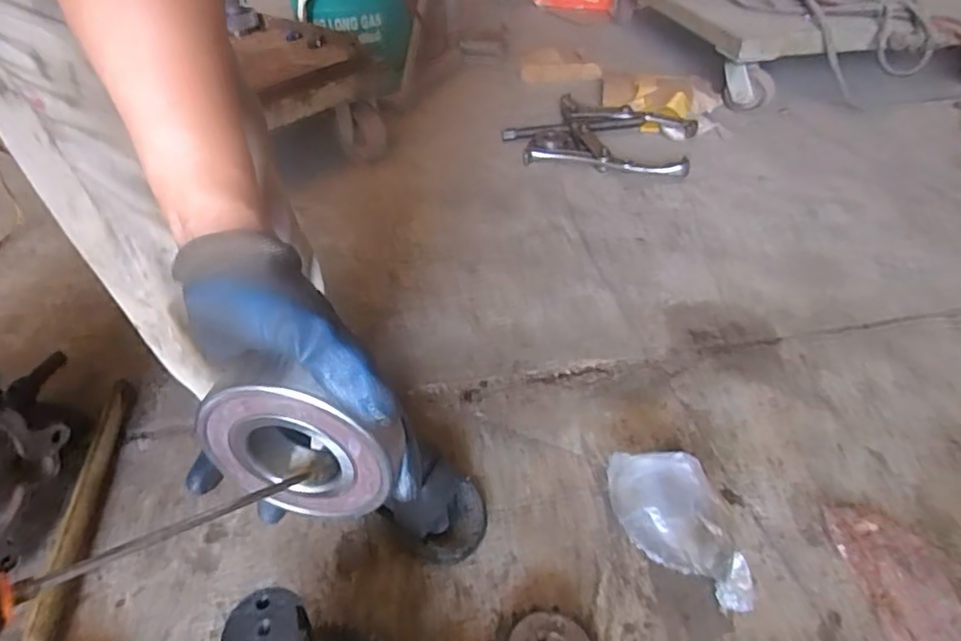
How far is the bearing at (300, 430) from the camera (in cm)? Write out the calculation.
Opposite edges: (203, 398), (391, 498)
True size ≈ 11.1 cm
Size in the image = sqrt((391 - 203)^2 + (498 - 398)^2) = 213 px
Focal length ≈ 600 px
Depth = focal length * true size / size in the image = 600 * 11.1 / 213 = 31.3 cm
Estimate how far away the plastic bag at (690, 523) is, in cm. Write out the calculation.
Opposite edges: (634, 453), (733, 613)
True size ≈ 18.2 cm
Size in the image = sqrt((733 - 634)^2 + (613 - 453)^2) = 188 px
Depth = focal length * true size / size in the image = 600 * 18.2 / 188 = 58.1 cm
